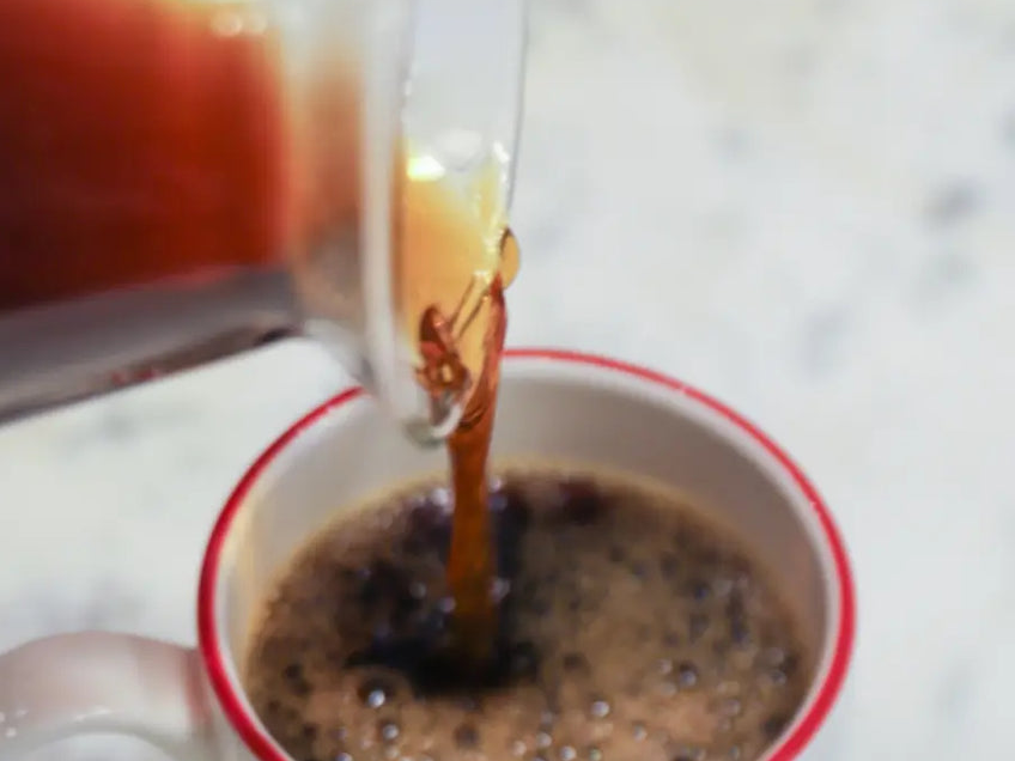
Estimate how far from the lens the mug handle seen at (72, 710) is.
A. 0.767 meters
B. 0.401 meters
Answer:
B.
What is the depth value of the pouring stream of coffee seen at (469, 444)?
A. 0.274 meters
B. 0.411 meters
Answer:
B.
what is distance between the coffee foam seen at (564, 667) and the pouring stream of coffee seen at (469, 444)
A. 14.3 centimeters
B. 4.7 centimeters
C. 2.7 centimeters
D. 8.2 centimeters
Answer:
B.
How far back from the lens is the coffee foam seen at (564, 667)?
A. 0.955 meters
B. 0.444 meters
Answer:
B.
